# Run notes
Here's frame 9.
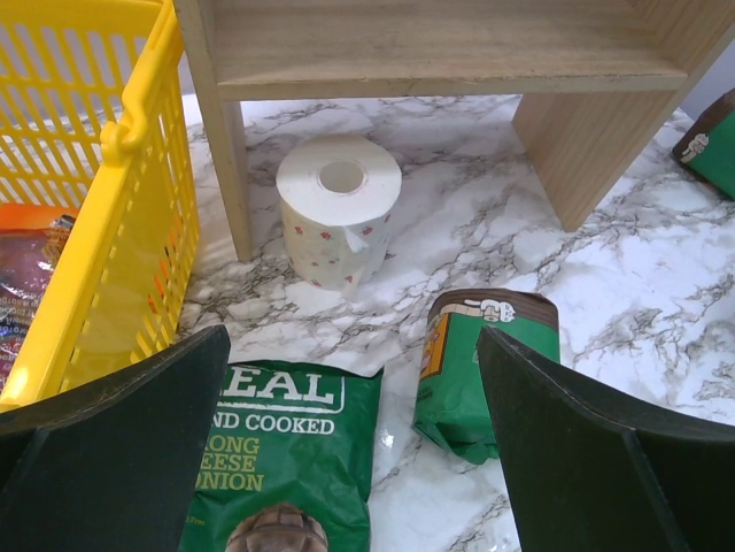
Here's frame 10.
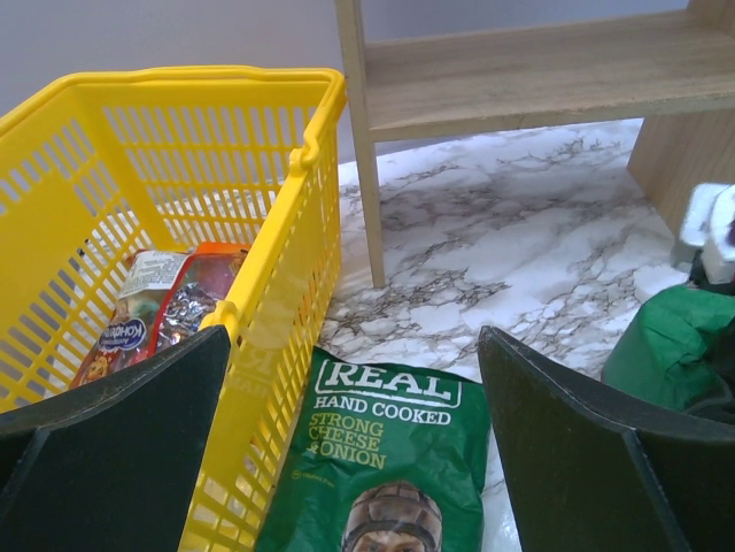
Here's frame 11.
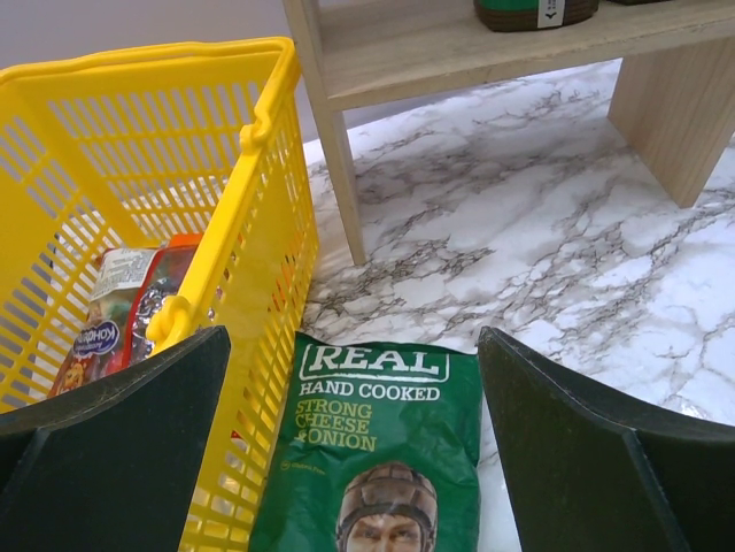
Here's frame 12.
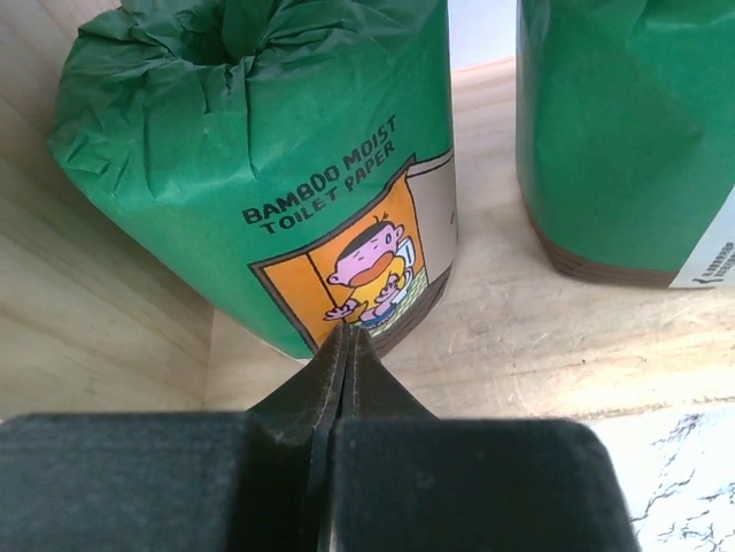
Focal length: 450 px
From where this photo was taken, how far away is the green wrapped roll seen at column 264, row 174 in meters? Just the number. 0.091
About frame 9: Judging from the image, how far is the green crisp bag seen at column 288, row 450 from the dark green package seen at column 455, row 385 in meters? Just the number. 0.138
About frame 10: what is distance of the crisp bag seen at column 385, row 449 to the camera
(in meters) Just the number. 0.384
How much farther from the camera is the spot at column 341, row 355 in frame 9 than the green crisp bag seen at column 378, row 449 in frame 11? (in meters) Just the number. 0.072
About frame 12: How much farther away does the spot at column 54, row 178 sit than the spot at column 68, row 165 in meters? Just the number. 0.035
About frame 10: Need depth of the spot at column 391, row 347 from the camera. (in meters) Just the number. 0.497
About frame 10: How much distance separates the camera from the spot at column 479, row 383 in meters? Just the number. 0.427
